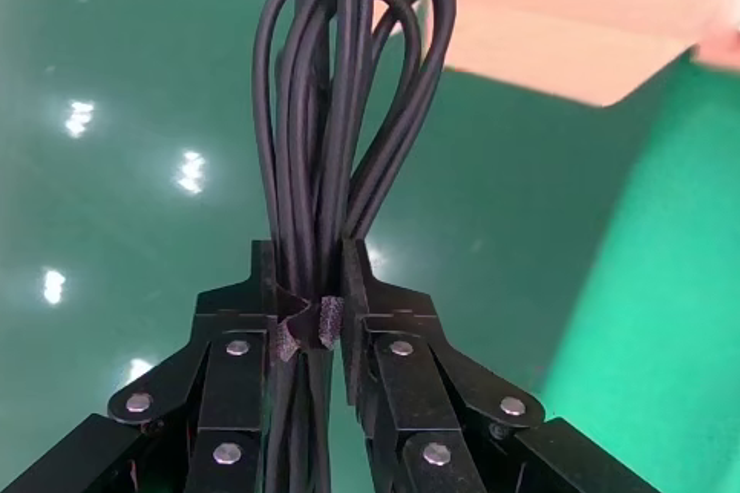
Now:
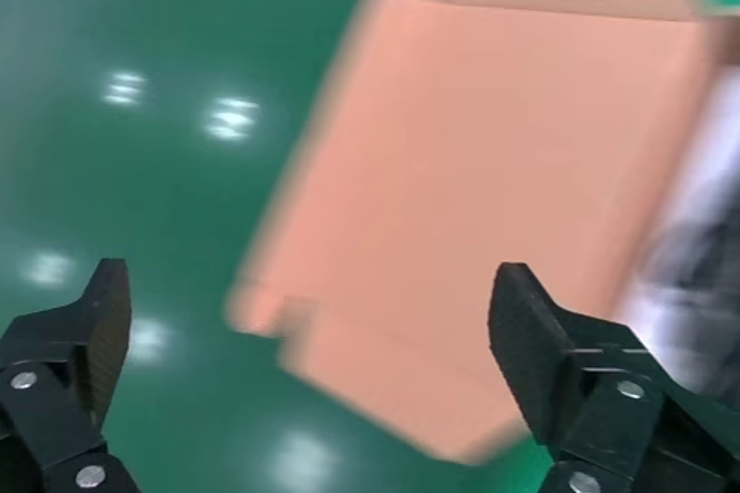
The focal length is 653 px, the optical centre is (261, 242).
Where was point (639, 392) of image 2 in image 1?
on the gripper
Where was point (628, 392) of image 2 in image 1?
on the gripper
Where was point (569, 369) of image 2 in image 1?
on the gripper
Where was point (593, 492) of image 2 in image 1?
on the gripper
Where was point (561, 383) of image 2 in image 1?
on the gripper
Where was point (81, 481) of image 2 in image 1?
on the gripper
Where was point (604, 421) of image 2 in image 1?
on the gripper
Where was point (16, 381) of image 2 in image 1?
on the gripper
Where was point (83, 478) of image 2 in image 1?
on the gripper
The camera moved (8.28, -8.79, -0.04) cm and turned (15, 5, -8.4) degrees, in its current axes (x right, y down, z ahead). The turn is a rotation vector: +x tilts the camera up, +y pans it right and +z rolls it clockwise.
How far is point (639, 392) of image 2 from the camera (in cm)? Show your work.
Same point in image 1: it moves with the camera, so can't triangulate
Estimated depth ≈ 10.7 cm
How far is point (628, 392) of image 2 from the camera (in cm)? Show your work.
Same point in image 1: it moves with the camera, so can't triangulate
Estimated depth ≈ 10.7 cm
